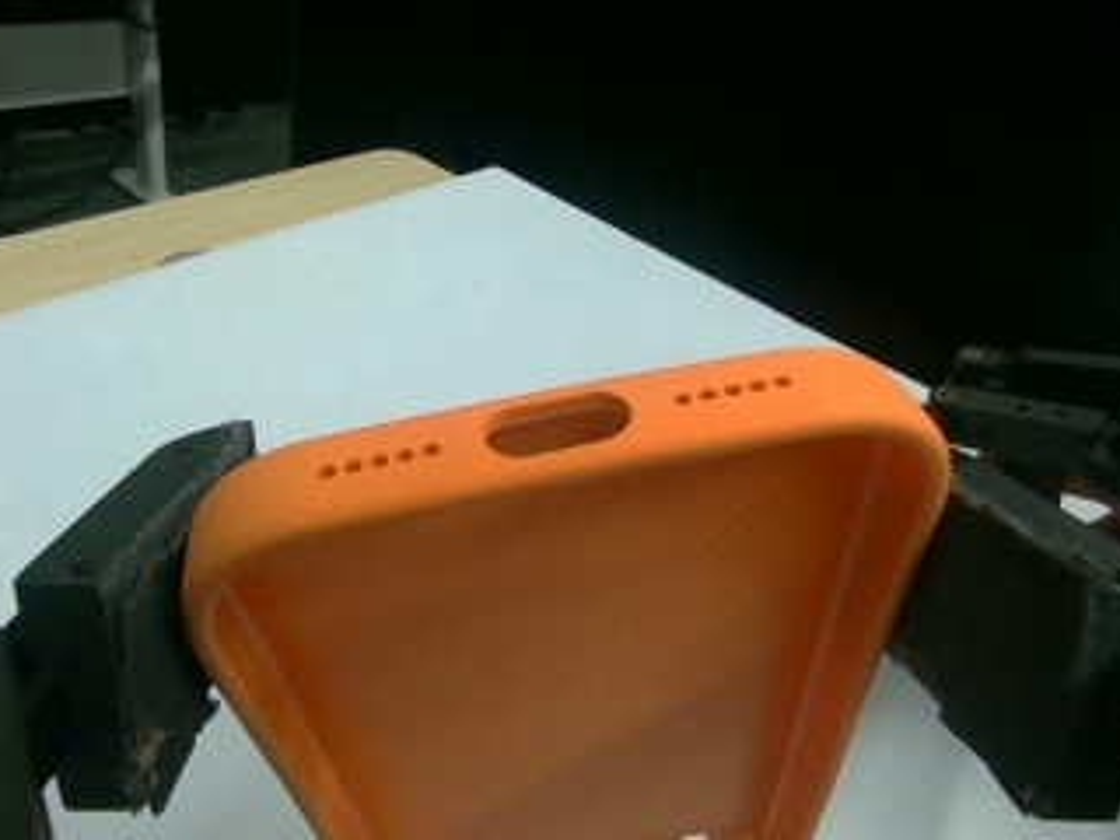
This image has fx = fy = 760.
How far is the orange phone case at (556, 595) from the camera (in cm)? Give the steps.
Real span ≈ 7.5 cm
Opposite edges: (183, 595), (901, 595)
Apparent span = 901 − 183 = 718 px
Depth = focal length × real span / apparent span = 760 × 7.5 / 718 = 7.9 cm
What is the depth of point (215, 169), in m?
1.955
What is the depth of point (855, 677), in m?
0.092
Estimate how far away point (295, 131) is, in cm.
152.3
